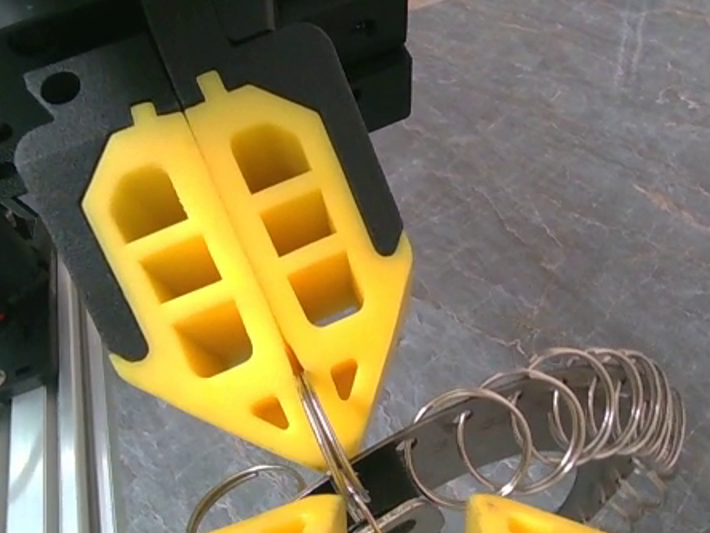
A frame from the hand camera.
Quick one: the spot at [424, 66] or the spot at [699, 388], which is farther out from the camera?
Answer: The spot at [424, 66].
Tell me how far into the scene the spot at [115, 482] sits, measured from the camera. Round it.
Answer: 0.36m.
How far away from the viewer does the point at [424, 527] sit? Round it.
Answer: 0.11m.
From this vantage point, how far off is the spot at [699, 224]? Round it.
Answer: 0.41m.
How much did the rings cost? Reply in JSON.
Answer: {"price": null, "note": "The photo can't show what the rings cost."}
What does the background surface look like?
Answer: It is a grey, stone-like surface with pale and brownish veins.
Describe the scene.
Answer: A yellow gripper with black mounts has its fingers closed around a thin metal ring. Many more metal rings hang along a curved metal band at the lower right, and two yellow tips show at the bottom edge. Behind them is a grey, veined surface, with metal rails on the left.
